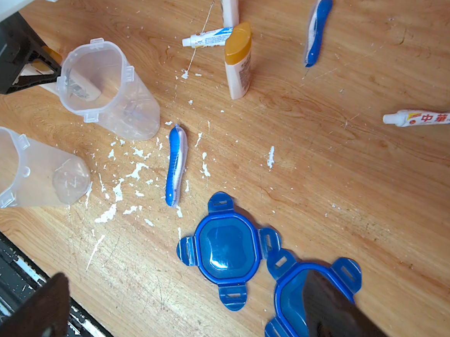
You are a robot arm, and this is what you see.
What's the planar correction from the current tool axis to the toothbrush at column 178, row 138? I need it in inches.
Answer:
left by 0.6 in, then down by 3.0 in
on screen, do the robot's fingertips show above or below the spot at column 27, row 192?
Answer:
below
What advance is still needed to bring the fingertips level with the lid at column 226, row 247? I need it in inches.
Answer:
6.8 in
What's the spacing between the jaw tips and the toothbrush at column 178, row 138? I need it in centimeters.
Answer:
27.7 cm
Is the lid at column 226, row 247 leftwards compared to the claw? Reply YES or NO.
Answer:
NO
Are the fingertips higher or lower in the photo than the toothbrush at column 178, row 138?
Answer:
lower
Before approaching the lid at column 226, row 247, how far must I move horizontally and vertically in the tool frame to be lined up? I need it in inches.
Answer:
right by 1.9 in, then down by 6.7 in
